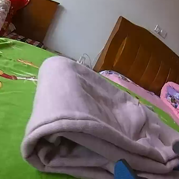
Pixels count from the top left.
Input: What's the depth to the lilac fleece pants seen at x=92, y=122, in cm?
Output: ~12.5 cm
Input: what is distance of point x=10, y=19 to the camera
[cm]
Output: ~121.8 cm
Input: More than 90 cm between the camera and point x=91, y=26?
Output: yes
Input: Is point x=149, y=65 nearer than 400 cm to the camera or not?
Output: yes
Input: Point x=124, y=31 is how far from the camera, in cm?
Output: ~163.2 cm
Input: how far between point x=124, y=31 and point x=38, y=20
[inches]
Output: ~33.9 in
